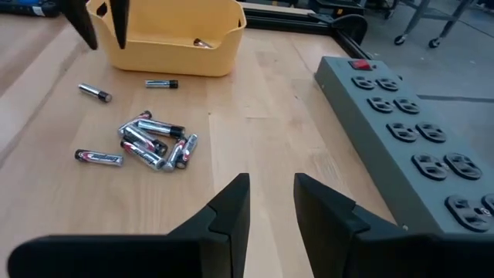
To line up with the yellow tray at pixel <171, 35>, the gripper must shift left.
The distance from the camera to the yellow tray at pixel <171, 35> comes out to 42.6 centimeters.
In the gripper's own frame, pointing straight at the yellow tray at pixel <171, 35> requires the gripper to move up.
